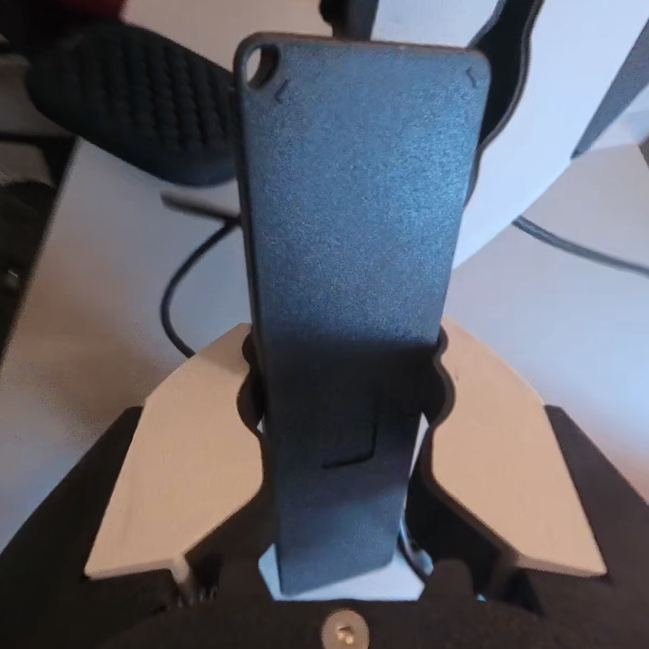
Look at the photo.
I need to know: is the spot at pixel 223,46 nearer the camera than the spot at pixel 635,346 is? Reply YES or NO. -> NO
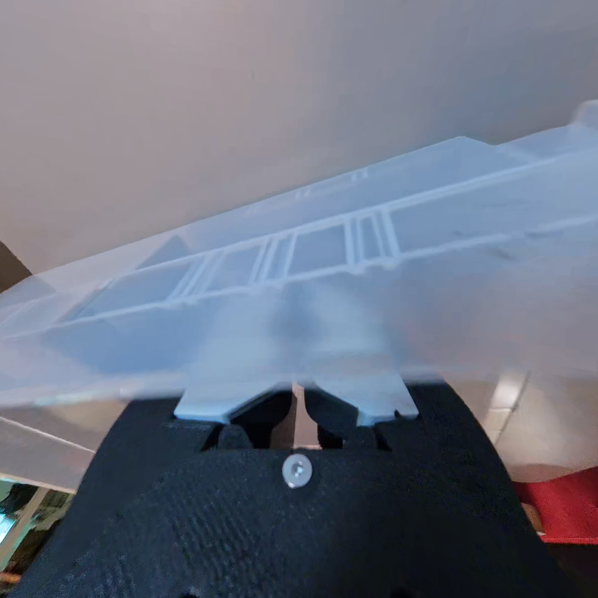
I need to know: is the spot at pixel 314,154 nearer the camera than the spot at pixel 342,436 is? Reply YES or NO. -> NO
